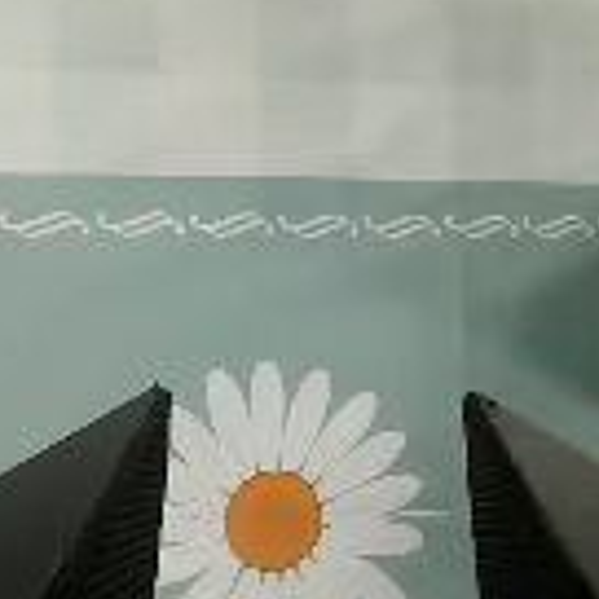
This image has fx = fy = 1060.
depth of the spot at (19, 438)
I need it in centimeters. Leave out the unit. Answer: 38.1
quick q: the spot at (160, 376) under 90 centimeters from the cam? Yes or no? Answer: yes
Calculate the distance from the spot at (235, 240) to the spot at (231, 561). I need it in centimeters. Leave out the unit. Answer: 12.0
Could you estimate how far the spot at (235, 240) is from the camera? I need it in centimeters. Leave out the unit. Answer: 40.3
Along the viewing direction, how far away is the spot at (504, 72)? I need it in centimeters. Leave out the unit. Answer: 43.5
Report the depth value at the spot at (231, 561). I need it in centimeters. Leave out the unit. Answer: 39.7
